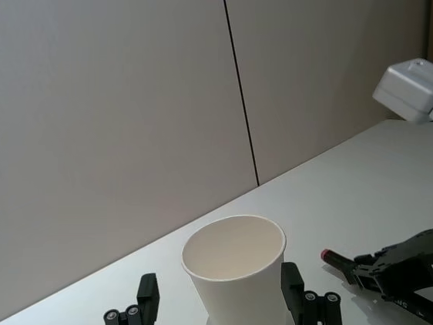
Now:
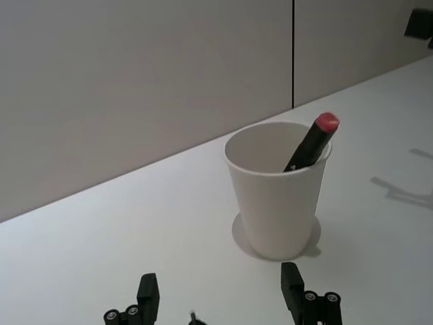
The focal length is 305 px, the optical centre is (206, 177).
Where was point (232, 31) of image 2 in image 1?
[191, 127]
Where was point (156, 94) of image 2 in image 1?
[125, 190]
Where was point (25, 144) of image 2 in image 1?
out of view
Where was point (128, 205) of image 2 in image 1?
[102, 305]
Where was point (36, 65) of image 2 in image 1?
[8, 178]
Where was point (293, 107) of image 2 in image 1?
[259, 184]
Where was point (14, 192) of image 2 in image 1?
out of view
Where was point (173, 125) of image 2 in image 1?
[145, 216]
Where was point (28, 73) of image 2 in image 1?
[0, 186]
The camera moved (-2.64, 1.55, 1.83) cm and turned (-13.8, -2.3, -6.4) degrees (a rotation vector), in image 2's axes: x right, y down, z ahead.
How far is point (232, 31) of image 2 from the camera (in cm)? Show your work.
Match in image 1: (191, 127)
Lens distortion: small
Without the rotation = (191, 127) rotated by (13.8, 2.3, 6.4) degrees = (213, 46)
Disparity in x = 213 − 232 = -19 px
Pixels from centre = 213 − 206 = 7 px
Depth = (focal length × move right − pixels from centre × move ahead) ÷ disparity = (305 × (-2.64) − 7 × 1.83) ÷ (-19) = (-805.2 − 12.81) ÷ (-19) = -818.01 ÷ (-19) = 43.1 cm
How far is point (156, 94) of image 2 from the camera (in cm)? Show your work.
Match in image 1: (125, 190)
Lens distortion: small
Without the rotation = (125, 190) rotated by (13.8, 2.3, 6.4) degrees = (140, 107)
Disparity in x = 140 − 156 = -16 px
Pixels from centre = 140 − 206 = -66 px
Depth = (focal length × move right − pixels from centre × move ahead) ÷ disparity = (305 × (-2.64) − (-66) × 1.83) ÷ (-16) = (-805.2 − (-120.78)) ÷ (-16) = -684.42 ÷ (-16) = 42.8 cm
